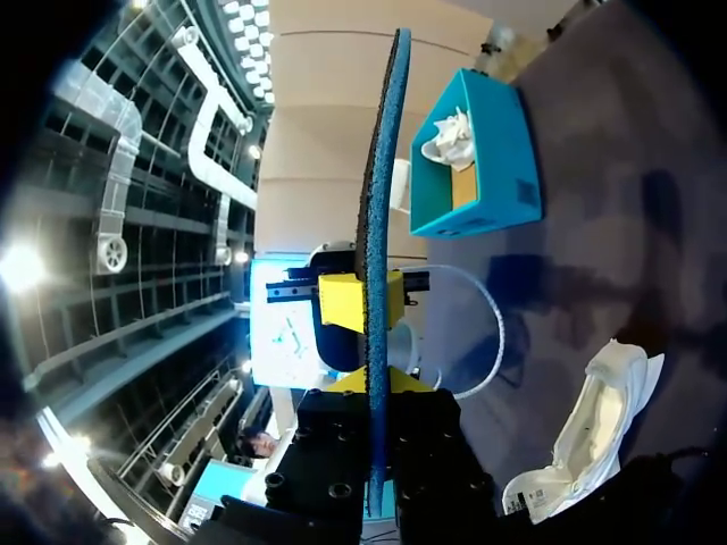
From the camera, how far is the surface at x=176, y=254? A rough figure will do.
The surface at x=176, y=254 sits about 3.6 metres away.
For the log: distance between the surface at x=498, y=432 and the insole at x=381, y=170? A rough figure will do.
That's roughly 0.6 metres.
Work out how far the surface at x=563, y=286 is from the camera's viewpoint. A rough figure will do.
Roughly 0.3 metres from the viewpoint.
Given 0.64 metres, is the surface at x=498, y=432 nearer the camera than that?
Yes
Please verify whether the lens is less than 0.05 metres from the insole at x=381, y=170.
No
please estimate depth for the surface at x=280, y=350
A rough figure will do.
That's 1.7 metres.
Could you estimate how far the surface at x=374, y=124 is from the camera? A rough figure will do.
I'd say 1.9 metres.
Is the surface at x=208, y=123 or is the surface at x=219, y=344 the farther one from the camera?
Probably the surface at x=219, y=344.
